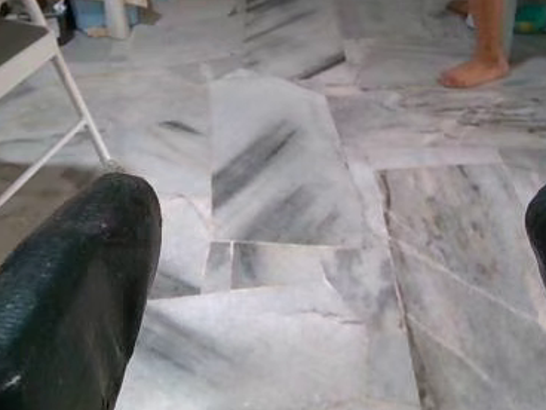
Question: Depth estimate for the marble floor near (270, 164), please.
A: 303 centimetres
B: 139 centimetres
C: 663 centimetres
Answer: B

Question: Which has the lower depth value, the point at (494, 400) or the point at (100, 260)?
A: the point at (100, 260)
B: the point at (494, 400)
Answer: A

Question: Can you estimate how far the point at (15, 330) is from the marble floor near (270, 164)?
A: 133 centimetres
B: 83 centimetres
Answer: A

